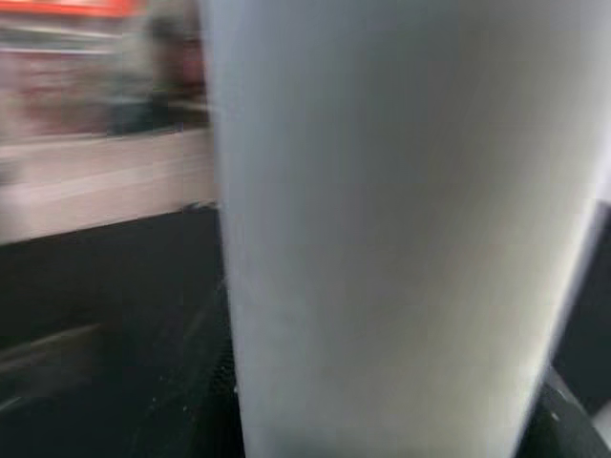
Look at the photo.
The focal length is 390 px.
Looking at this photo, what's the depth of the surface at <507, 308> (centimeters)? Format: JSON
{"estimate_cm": 5.7}
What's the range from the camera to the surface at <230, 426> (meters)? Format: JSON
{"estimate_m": 0.064}
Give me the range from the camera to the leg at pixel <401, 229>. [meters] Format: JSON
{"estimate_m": 0.053}
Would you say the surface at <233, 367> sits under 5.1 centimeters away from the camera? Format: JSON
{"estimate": false}
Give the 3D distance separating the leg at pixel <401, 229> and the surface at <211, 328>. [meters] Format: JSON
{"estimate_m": 0.040}
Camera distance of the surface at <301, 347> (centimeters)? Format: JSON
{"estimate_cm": 6.3}
